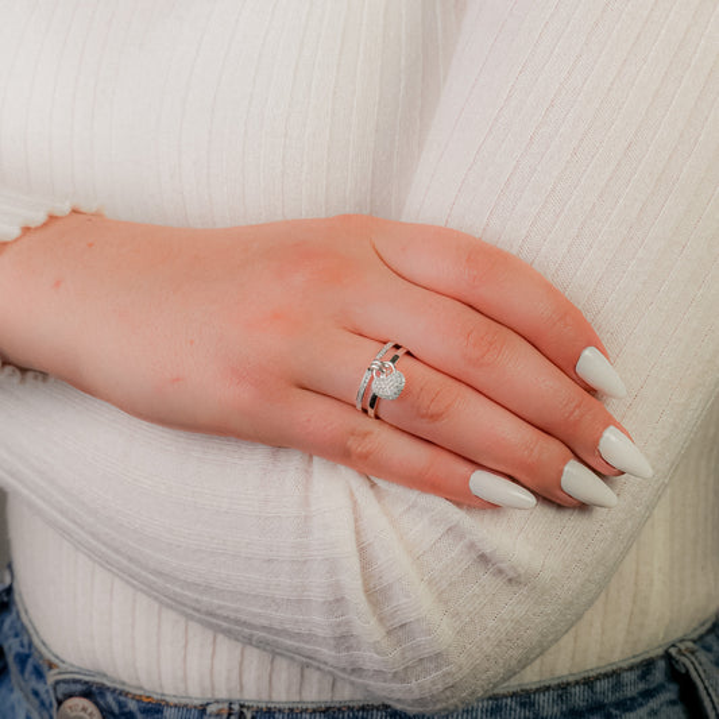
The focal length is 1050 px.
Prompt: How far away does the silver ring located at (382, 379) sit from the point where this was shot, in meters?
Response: 0.264 m

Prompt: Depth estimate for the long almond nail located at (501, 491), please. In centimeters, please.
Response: 26.7 cm

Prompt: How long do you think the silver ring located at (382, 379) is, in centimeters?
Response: 1.9 cm

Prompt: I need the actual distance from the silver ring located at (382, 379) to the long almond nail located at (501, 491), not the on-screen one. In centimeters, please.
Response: 4.2 cm

